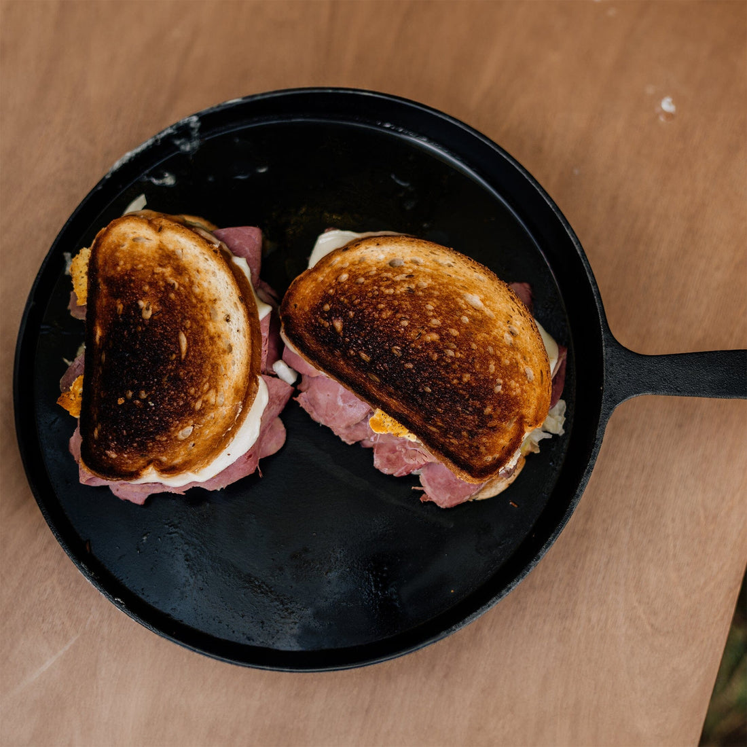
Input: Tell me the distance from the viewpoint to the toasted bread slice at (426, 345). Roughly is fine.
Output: 12 in
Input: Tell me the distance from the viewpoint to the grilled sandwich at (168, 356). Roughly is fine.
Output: 12 in
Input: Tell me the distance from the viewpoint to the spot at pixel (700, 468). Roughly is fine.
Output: 14 in
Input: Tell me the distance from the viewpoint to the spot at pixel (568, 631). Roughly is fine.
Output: 14 in
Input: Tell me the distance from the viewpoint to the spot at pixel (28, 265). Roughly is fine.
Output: 14 in
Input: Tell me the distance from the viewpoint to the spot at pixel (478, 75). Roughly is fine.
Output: 14 in
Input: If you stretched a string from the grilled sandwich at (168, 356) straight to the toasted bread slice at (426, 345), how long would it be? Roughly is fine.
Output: 5 in
